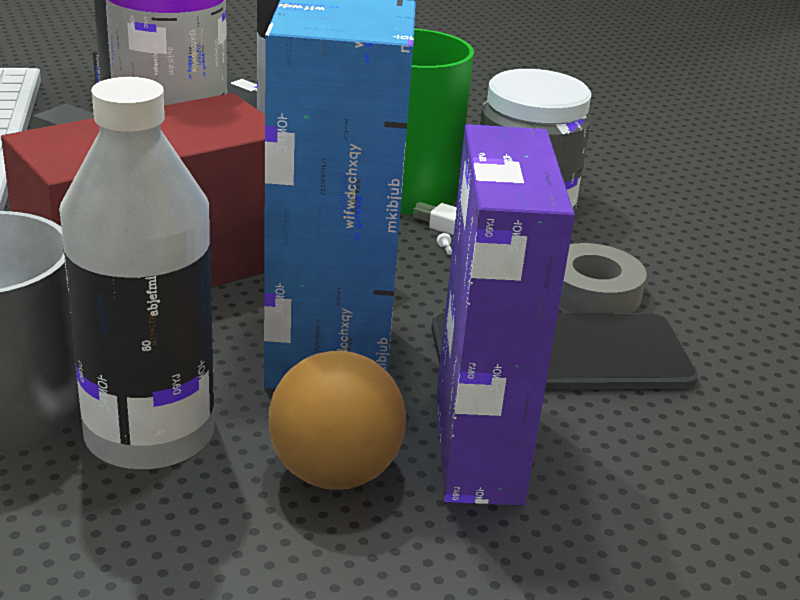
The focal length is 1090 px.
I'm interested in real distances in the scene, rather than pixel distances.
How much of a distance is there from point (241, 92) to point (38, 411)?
394 mm

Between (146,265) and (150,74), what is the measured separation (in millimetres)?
252

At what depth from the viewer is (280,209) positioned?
544 mm

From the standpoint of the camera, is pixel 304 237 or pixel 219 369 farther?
pixel 219 369

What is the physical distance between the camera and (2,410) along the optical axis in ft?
1.754

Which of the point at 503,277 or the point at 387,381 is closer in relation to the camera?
the point at 503,277

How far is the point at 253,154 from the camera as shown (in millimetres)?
660

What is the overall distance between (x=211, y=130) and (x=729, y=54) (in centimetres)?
69.8

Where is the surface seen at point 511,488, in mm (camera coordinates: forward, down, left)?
(530, 91, -54)

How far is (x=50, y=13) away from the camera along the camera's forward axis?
3.682ft

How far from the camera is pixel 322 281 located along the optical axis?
565mm

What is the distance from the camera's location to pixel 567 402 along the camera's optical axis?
0.611 m

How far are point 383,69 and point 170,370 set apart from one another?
6.78 inches

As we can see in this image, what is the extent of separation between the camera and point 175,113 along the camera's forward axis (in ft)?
2.242

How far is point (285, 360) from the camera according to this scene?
1.942 feet

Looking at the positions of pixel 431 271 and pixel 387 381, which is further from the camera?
pixel 431 271

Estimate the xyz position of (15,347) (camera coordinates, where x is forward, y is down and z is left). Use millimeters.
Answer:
(520, 23, 183)
